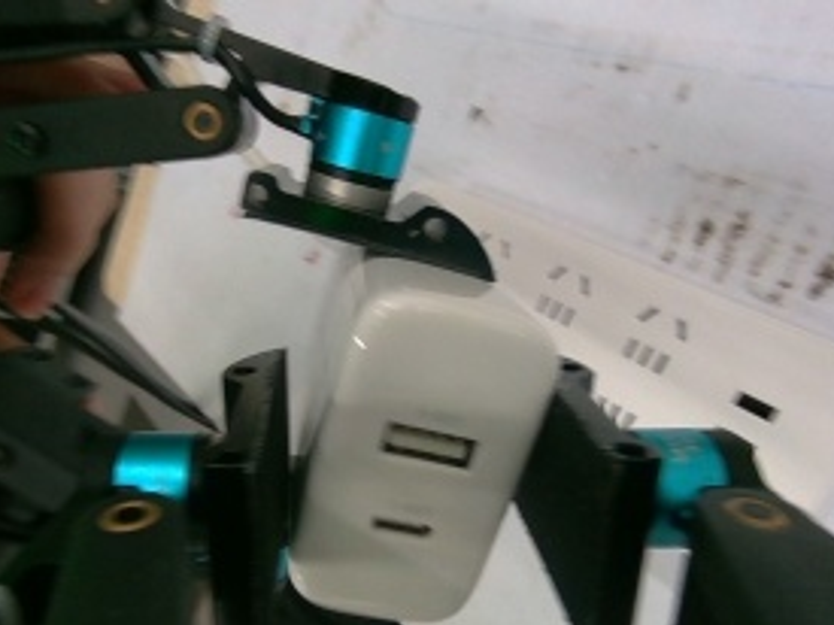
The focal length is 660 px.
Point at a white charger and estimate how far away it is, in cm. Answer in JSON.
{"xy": [444, 377], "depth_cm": 8.9}
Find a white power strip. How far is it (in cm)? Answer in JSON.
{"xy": [702, 365], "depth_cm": 23.3}
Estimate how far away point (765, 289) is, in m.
0.25
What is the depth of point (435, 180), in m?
0.36
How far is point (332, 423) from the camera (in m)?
0.09
